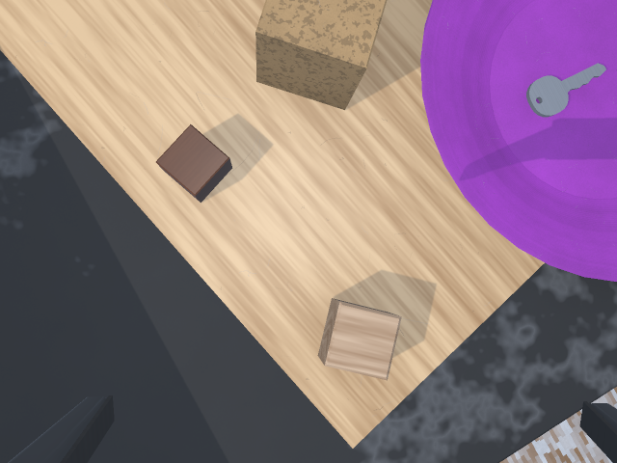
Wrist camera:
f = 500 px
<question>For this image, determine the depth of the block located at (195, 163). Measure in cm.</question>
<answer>25.8 centimeters</answer>
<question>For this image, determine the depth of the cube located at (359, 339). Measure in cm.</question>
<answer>25.2 centimeters</answer>
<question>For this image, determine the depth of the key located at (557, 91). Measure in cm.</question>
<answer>30.1 centimeters</answer>
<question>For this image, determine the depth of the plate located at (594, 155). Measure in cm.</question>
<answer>30.3 centimeters</answer>
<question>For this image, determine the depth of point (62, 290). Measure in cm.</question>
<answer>27.2 centimeters</answer>
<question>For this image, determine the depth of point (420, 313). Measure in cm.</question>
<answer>29.0 centimeters</answer>
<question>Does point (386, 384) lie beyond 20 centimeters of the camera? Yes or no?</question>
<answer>yes</answer>
